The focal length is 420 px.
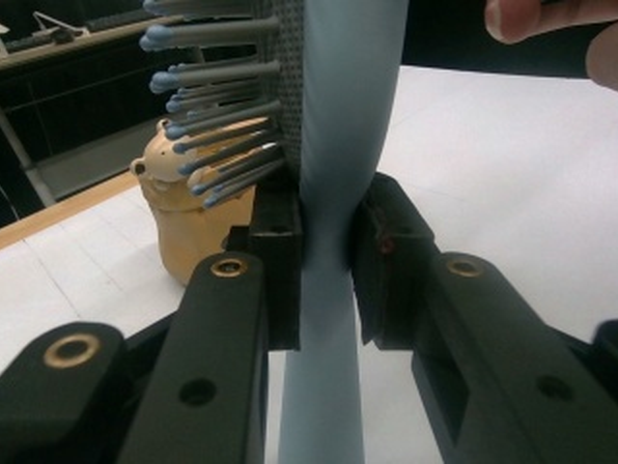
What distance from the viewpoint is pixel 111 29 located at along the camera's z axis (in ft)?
3.94

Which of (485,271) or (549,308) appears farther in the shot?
(549,308)

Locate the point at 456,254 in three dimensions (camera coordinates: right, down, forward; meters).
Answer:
(0.029, 0.004, 0.083)

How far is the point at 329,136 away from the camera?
0.09m

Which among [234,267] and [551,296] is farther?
[551,296]

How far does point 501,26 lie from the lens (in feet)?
0.45

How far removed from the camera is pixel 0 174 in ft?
4.54

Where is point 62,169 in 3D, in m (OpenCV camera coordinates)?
(-0.923, -0.235, 1.545)

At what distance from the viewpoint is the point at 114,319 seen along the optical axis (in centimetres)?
25.7

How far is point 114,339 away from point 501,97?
48.1 cm

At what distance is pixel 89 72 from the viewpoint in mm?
1539

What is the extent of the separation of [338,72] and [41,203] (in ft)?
5.62

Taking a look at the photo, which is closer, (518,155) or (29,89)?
(518,155)

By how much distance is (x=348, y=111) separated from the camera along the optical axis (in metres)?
0.08

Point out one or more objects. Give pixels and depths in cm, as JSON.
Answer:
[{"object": "brush", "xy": [346, 145], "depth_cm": 8.6}]

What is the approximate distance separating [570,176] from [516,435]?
12.42 inches

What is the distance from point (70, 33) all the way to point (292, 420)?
4.550 ft

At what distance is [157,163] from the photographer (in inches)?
8.27
